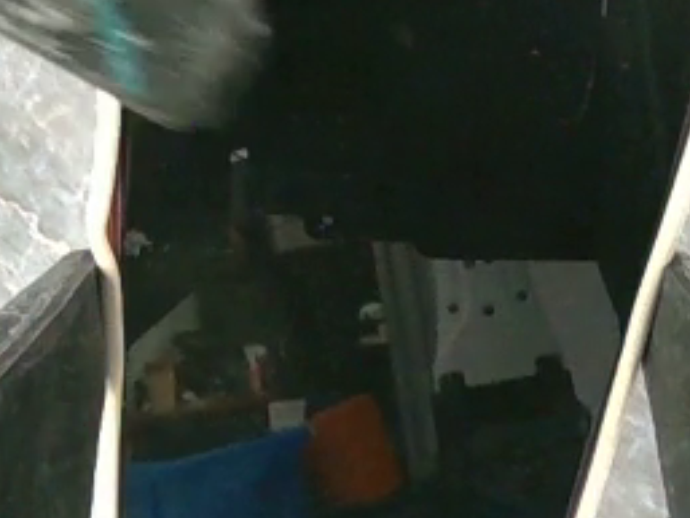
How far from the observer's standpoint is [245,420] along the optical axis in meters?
0.157

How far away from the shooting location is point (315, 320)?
0.485ft

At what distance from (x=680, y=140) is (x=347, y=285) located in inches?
1.89

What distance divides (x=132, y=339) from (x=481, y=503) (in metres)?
0.057

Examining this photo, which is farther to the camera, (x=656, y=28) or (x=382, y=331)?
(x=382, y=331)

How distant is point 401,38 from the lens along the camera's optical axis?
0.126 meters

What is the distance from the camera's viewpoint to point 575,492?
15.7cm

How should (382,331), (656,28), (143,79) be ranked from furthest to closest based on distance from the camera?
(382,331), (656,28), (143,79)

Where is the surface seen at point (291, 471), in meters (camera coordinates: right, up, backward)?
(-0.008, -0.031, -0.161)

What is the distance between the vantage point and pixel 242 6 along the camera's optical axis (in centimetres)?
9.0

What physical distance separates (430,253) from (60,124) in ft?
0.977

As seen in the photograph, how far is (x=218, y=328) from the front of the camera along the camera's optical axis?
0.491 ft

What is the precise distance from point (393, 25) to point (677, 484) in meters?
0.066

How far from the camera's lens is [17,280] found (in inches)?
15.40

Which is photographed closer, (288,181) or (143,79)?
(143,79)

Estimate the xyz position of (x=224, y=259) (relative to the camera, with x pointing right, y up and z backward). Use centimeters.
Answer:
(-1.6, 0.0, -14.4)

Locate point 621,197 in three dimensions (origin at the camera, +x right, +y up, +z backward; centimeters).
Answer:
(3.5, 0.8, -13.3)

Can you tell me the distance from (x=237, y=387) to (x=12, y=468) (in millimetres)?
52

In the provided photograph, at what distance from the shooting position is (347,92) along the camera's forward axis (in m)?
0.130

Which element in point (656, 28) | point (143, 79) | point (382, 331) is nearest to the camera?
point (143, 79)

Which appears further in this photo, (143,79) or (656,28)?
(656,28)

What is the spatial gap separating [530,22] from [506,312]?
1.62 inches

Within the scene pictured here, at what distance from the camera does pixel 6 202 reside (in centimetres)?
40.3
